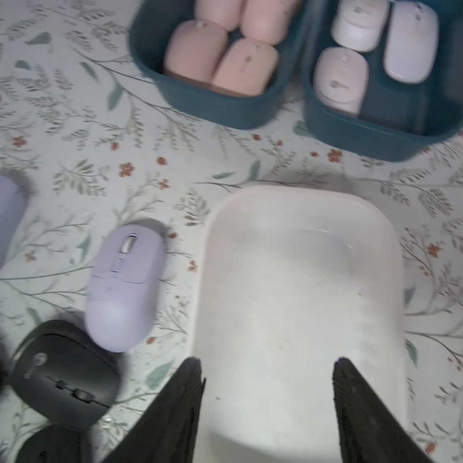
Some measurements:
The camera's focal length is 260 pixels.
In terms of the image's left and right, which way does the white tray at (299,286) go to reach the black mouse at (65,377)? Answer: Left
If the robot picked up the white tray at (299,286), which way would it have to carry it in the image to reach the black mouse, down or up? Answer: Down
